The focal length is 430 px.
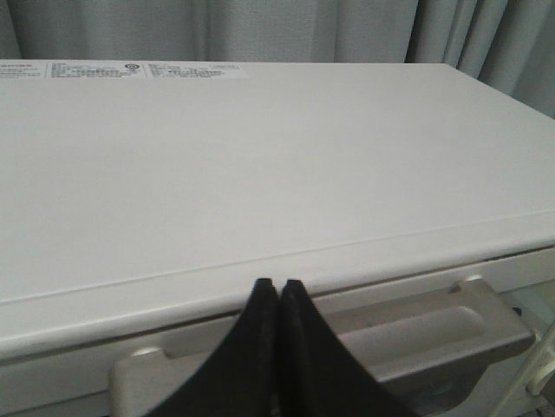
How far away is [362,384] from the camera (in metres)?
0.069

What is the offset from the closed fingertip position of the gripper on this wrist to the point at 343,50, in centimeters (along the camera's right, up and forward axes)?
(6.8, 17.8, 32.7)

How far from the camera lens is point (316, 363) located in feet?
0.245

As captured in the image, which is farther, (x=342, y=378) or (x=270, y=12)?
(x=270, y=12)

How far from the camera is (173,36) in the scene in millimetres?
392

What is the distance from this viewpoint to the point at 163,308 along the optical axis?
0.359 feet

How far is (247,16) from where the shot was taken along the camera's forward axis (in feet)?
1.230

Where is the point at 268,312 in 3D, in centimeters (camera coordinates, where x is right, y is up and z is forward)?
(-0.2, -2.6, 9.3)

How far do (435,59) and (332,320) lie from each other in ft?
1.359

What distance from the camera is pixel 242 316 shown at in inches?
3.60

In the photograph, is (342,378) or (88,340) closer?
(342,378)

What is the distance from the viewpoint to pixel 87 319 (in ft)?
0.339

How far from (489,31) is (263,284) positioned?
495 mm

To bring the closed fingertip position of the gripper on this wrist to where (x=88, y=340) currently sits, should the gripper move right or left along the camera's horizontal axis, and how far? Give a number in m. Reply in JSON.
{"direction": "left", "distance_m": 0.045}

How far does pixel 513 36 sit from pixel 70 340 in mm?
558

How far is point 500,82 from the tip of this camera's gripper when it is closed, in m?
0.527

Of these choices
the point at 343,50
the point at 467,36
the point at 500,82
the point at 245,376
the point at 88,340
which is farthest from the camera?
the point at 500,82

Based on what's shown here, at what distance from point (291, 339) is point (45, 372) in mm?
63

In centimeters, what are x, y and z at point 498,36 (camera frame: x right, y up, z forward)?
(26.0, 18.3, 51.0)

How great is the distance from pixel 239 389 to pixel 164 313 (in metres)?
0.049

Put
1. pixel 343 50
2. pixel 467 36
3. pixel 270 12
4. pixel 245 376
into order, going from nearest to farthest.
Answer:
1. pixel 245 376
2. pixel 270 12
3. pixel 343 50
4. pixel 467 36

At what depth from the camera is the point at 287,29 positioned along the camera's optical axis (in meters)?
0.392

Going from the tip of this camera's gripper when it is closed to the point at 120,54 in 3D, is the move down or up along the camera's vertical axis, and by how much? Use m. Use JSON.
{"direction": "up", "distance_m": 0.157}

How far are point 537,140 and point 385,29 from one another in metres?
0.235

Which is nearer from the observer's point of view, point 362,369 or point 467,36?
point 362,369

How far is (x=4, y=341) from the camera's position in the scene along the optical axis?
0.095m

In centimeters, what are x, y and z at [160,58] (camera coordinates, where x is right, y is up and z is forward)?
(-10.9, 12.3, 40.1)
